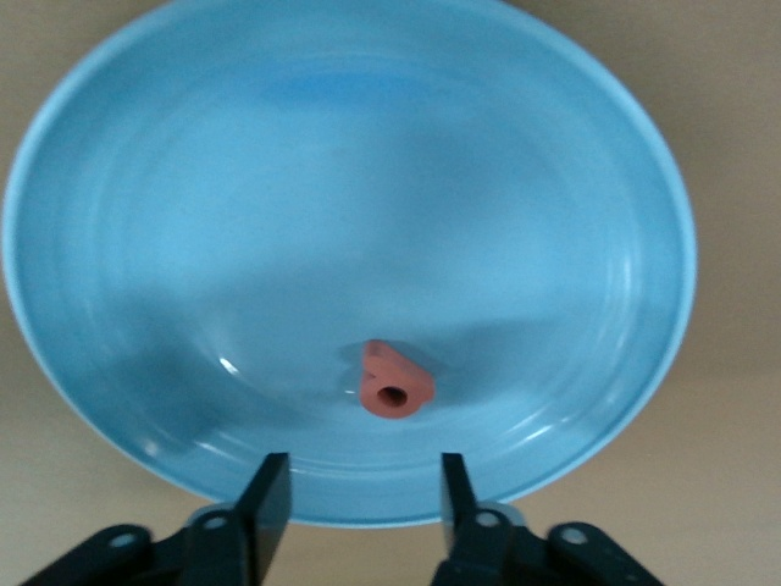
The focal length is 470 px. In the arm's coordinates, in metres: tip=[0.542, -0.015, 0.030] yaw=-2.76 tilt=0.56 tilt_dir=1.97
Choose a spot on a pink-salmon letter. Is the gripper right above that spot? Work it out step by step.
Pink-salmon letter: pixel (395, 380)
Going straight down, the gripper lands at: (366, 417)
Offset right in the image ≈ 0.011 m
Offset up in the image ≈ 0.022 m
Image right, in the arm's axes = (cos(yaw), sin(yaw)) = (cos(-2.76), sin(-2.76)) = (-0.928, -0.372)
Image up, in the arm's axes = (-sin(yaw), cos(yaw)) = (0.372, -0.928)
Move = offset right × image right + offset up × image up = 0.011 × (-0.928, -0.372) + 0.022 × (0.372, -0.928) = (-0.002, -0.025) m
New position = tip + move = (0.542, -0.015) + (-0.002, -0.025) = (0.540, -0.040) m
Distance to move = √((-0.002)² + (-0.025)²) = 0.025 m
Lined up (within 0.02 m)? 0.025 ≥ 0.02, so no
